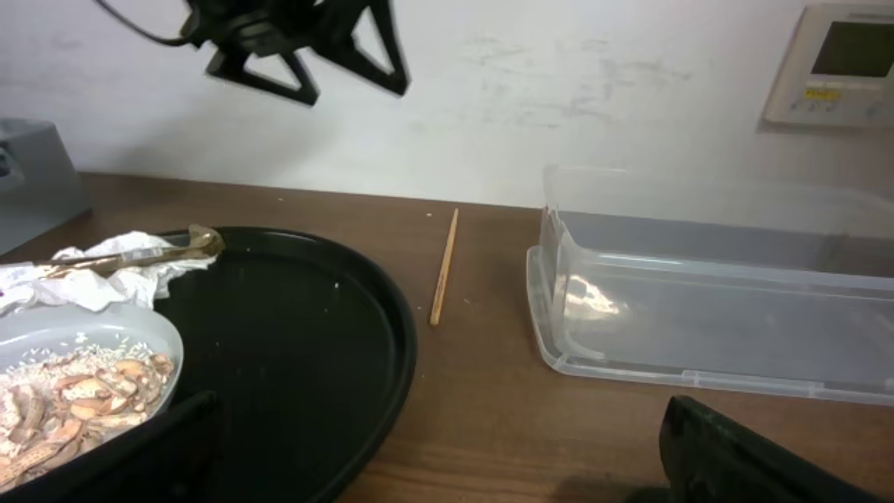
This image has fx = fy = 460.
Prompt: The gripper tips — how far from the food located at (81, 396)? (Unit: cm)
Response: The fingertips are 31.1 cm from the food located at (81, 396).

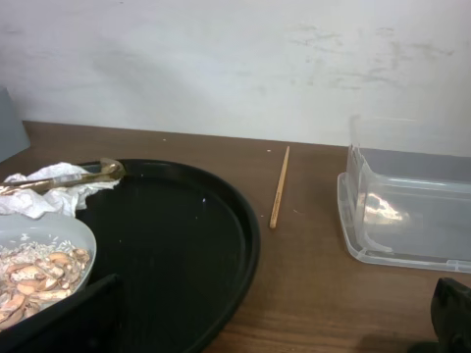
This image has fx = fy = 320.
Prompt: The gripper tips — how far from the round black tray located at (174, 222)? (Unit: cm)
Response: The fingertips are 32.0 cm from the round black tray located at (174, 222).

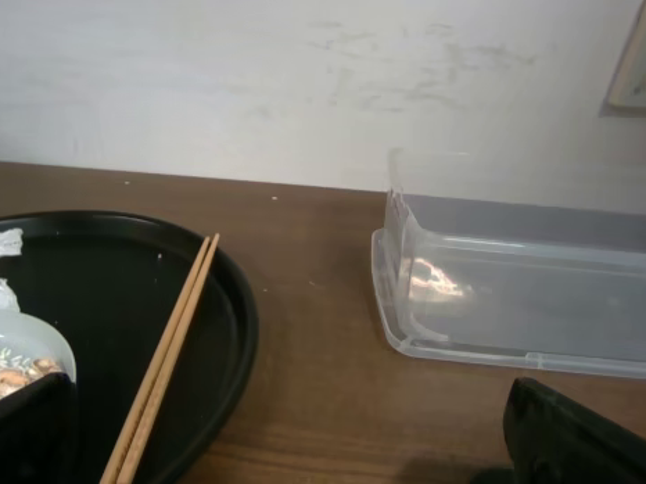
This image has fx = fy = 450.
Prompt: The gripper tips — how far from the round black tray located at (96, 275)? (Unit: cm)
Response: The fingertips are 36.6 cm from the round black tray located at (96, 275).

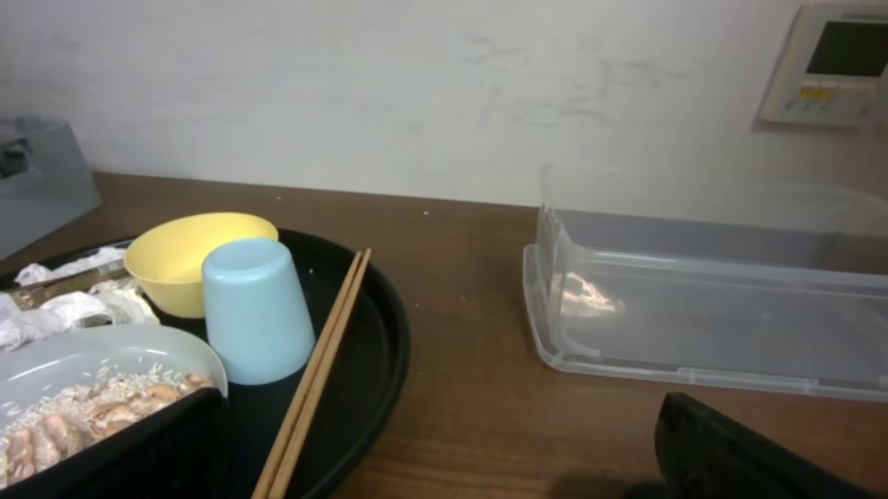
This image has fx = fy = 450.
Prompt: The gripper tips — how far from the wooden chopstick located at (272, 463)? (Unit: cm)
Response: The fingertips are 20.7 cm from the wooden chopstick located at (272, 463).

